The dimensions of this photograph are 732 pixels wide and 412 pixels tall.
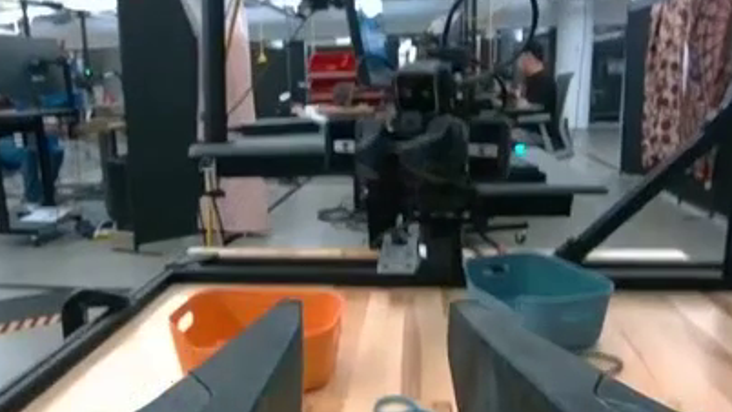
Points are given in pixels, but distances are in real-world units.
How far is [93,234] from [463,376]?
15.638 feet

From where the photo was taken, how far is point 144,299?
701mm

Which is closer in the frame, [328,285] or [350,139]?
[350,139]

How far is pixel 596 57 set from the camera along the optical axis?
5.379 metres

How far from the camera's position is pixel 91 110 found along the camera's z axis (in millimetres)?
4753

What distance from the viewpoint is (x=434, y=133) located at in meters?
0.555

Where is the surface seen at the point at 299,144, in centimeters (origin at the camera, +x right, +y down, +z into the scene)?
(-12.8, -11.5, 112.0)

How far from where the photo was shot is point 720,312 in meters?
0.675

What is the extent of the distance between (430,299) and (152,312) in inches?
13.19

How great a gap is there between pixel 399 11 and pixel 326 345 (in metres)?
5.026

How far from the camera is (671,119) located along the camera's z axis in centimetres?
481.2

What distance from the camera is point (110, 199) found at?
167.14 inches

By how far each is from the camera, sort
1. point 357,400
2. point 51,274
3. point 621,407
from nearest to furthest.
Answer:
point 621,407 → point 357,400 → point 51,274

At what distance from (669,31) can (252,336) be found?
545.7 cm

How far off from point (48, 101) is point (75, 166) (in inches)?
48.58

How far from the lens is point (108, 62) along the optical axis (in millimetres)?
5147

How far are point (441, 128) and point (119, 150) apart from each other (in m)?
4.554

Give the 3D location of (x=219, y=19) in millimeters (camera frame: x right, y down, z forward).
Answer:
(-298, -378, 1185)

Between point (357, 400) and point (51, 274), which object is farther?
point (51, 274)

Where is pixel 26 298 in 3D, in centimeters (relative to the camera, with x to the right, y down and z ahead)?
(-191.5, 51.8, 316.9)

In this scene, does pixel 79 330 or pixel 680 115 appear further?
pixel 680 115

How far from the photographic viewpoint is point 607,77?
540.0 centimetres

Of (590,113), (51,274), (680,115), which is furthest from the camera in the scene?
(590,113)
